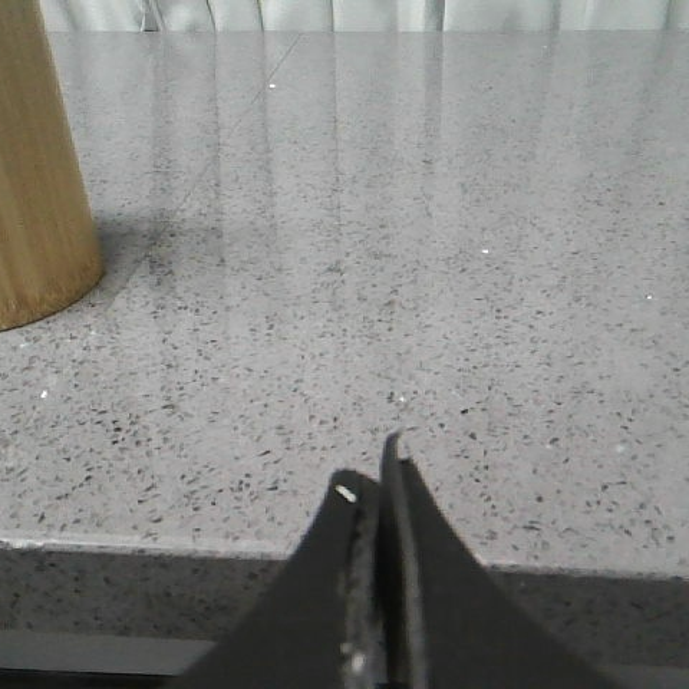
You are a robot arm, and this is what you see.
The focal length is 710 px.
- TCP delta to the bamboo cylinder at column 2, row 237: 128 mm left / 14 mm up / 141 mm forward
